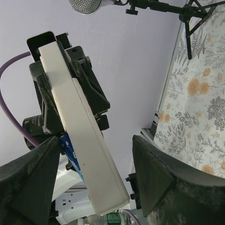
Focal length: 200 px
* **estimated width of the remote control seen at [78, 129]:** 0.021 meters
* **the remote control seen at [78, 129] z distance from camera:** 0.141 meters
